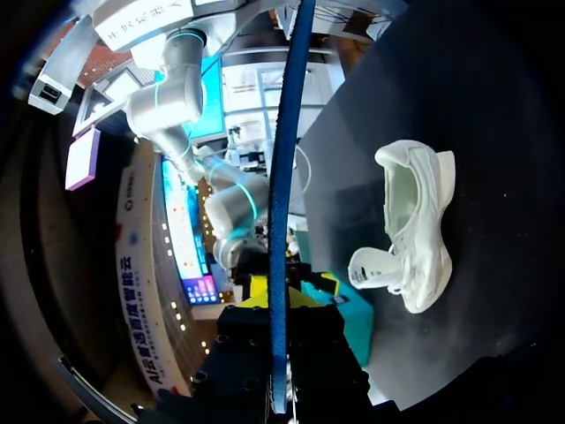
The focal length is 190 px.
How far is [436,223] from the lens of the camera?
19.0cm

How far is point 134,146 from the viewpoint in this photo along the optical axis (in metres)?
4.399

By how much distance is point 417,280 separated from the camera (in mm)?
209

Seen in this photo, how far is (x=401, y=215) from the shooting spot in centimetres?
24.7

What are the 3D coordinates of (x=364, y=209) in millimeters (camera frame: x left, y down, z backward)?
(-224, -18, -471)

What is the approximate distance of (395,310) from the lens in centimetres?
35.0

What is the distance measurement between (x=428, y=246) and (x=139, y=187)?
6.437 m

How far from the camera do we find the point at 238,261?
0.341 metres

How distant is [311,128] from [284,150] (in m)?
0.770

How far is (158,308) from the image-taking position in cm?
463.7

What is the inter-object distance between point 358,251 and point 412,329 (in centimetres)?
28.0

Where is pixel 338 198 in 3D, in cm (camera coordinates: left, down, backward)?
(-19.7, -6.2, -62.0)

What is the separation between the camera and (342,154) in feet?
1.717

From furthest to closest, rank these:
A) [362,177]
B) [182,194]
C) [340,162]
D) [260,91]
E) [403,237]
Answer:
1. [182,194]
2. [260,91]
3. [340,162]
4. [362,177]
5. [403,237]

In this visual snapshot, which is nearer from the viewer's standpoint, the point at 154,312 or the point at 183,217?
the point at 154,312

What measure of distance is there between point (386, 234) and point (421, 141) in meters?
0.229

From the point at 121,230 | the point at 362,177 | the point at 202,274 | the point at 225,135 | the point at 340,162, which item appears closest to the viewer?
the point at 362,177

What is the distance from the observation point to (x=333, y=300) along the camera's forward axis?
0.549 m

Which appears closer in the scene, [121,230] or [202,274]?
[121,230]

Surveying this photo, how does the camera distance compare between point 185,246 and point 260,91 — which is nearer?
point 260,91

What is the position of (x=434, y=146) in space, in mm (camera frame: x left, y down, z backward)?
(-243, -111, -205)

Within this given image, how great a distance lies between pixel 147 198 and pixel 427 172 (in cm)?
630.0

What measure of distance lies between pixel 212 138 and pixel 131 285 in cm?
602.4
